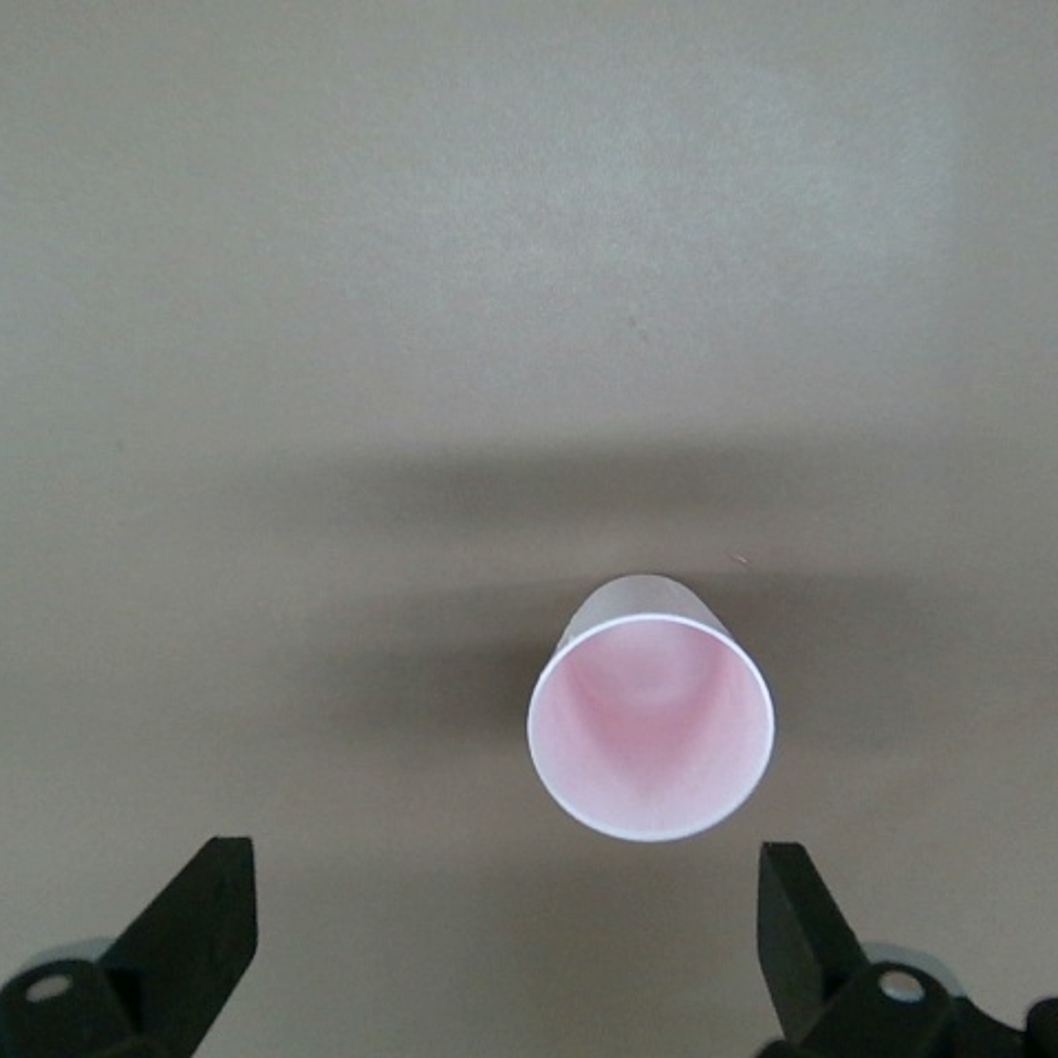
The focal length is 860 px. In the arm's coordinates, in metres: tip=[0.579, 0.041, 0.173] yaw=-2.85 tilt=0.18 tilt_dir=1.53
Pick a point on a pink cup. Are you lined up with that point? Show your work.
Pink cup: at (649, 710)
Going straight down, the gripper lands at: (565, 580)
Offset right in the image ≈ 0.033 m
Offset up in the image ≈ -0.052 m
Image right, in the arm's axes = (cos(yaw), sin(yaw)) = (cos(-2.85), sin(-2.85)) = (-0.958, -0.287)
Image up, in the arm's axes = (-sin(yaw), cos(yaw)) = (0.287, -0.958)
Move = offset right * image right + offset up * image up = 0.033 * (-0.958, -0.287) + (-0.052) * (0.287, -0.958) = (-0.047, 0.040) m
Goal = tip + move = (0.579, 0.041) + (-0.047, 0.040) = (0.532, 0.081) m
Length of the move = sqrt((-0.047)^2 + 0.040^2) = 0.062 m
Lined up (within 0.02 m)? 0.062 >= 0.02, so no
